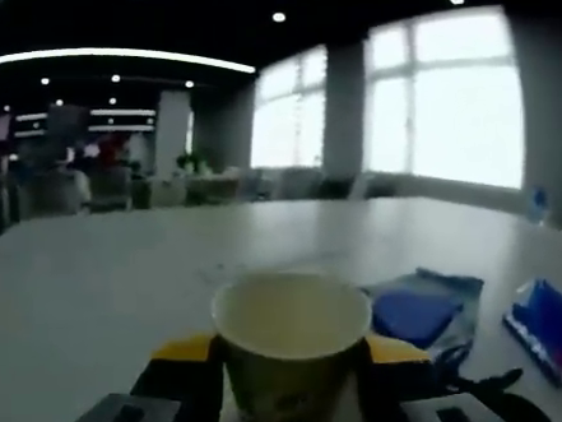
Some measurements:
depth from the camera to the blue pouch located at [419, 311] 22.3 cm.
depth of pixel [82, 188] 185.0 cm.
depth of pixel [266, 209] 91.4 cm.
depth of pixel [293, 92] 383.5 cm.
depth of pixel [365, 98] 282.4 cm.
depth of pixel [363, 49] 274.2 cm.
